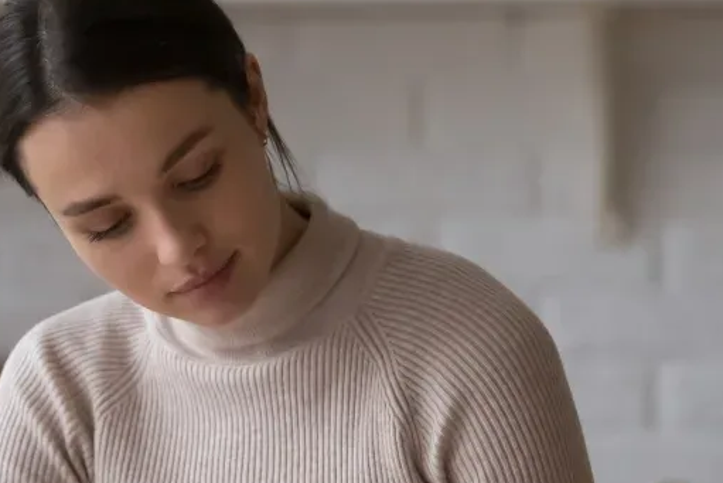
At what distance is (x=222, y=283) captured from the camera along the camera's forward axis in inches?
113

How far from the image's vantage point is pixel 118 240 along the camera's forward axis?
112 inches

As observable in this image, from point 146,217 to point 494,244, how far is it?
2428mm

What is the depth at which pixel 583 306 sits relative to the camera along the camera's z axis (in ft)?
17.0

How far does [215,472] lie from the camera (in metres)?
3.06

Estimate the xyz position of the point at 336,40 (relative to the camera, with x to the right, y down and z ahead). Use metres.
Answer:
(-0.03, -0.25, 5.26)

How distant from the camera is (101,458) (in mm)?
3096

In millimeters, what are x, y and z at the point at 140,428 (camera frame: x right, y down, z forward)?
(-161, 136, 3111)

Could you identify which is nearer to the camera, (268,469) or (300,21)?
(268,469)

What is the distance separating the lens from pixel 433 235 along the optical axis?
5.23 metres

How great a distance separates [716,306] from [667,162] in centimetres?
18

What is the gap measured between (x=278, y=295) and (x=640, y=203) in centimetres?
215

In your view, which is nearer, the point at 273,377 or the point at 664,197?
the point at 273,377

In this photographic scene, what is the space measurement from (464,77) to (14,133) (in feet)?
7.84

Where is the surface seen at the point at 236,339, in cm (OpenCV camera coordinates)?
(-9, 7, 308)

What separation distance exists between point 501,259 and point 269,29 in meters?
0.40

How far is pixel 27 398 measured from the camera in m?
3.11

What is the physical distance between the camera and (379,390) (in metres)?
2.98

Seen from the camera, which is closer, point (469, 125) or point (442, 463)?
point (442, 463)

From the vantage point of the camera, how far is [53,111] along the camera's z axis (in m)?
2.81

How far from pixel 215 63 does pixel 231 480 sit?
35 cm
